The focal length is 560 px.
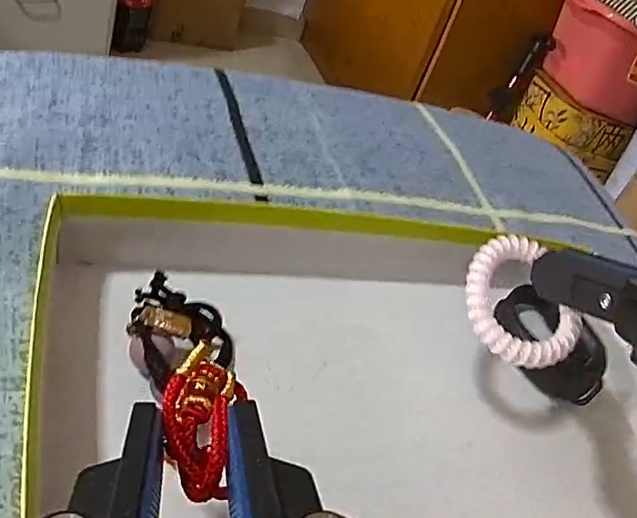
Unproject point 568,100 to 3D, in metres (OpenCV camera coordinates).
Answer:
(0.524, -0.315, 1.034)

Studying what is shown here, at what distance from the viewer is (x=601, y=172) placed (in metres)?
1.12

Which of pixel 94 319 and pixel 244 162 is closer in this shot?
pixel 94 319

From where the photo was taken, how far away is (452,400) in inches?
8.64

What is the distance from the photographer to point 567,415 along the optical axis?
239 millimetres

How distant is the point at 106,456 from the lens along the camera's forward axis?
0.15 metres

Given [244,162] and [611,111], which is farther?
[611,111]

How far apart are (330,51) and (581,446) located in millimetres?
1496

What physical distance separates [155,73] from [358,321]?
0.20 m

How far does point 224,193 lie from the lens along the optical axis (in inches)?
10.36

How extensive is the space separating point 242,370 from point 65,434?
0.07m

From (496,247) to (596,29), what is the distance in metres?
0.97

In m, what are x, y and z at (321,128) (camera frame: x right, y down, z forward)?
(0.004, -0.079, 0.336)

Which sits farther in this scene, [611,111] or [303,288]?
[611,111]

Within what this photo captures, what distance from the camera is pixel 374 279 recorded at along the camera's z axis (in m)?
0.25

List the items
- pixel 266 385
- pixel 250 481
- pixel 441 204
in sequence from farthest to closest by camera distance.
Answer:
pixel 441 204 > pixel 266 385 > pixel 250 481

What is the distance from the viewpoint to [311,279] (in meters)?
0.24

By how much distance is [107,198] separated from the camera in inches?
7.43

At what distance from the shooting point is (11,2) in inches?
41.19

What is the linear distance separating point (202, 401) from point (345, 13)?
4.960ft

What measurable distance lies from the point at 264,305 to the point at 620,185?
1047 mm

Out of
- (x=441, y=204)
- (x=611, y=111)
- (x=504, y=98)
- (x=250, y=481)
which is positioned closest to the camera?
(x=250, y=481)

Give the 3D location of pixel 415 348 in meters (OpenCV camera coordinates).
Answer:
(0.042, 0.037, 0.232)
